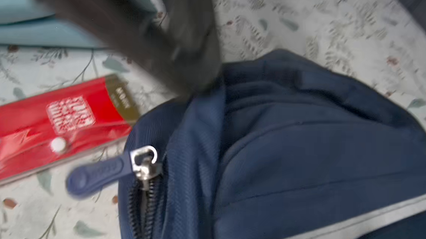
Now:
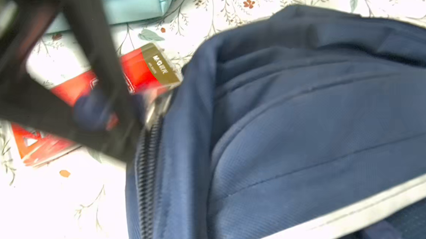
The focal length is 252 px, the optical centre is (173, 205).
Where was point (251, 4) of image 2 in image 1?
hidden
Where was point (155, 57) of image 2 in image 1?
[118, 90]
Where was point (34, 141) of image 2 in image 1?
out of view
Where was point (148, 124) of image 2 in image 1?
moved
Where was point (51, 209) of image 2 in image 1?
out of view
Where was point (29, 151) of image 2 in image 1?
out of view
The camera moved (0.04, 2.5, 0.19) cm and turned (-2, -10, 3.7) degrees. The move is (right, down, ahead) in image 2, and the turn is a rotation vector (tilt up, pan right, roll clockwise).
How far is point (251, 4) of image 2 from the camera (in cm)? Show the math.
In image 1: hidden, so can't triangulate
Depth ≈ 28.6 cm
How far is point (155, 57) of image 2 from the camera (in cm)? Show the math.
In image 1: (118, 90)
Lens distortion: small, but non-square pixels can throw off triangulation
Depth ≈ 26.1 cm
